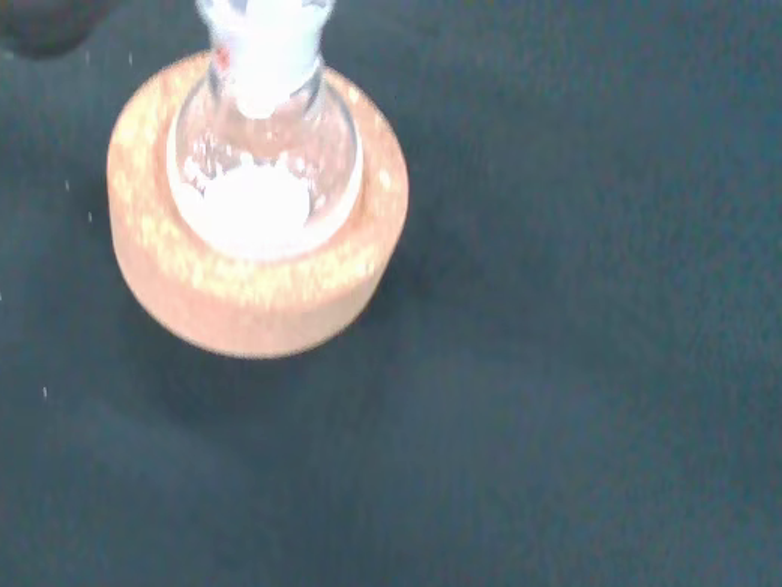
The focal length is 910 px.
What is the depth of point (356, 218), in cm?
23.6
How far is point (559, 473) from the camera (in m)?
0.25
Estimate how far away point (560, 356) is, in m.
0.26
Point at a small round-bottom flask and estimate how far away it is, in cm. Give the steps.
Location: (263, 161)
Edges: (170, 130), (356, 130)
Apparent size = 356 - 170 = 186 px
Actual size: about 4.7 cm
Depth = focal length * actual size / apparent size = 910 * 4.7 / 186 = 23.0 cm
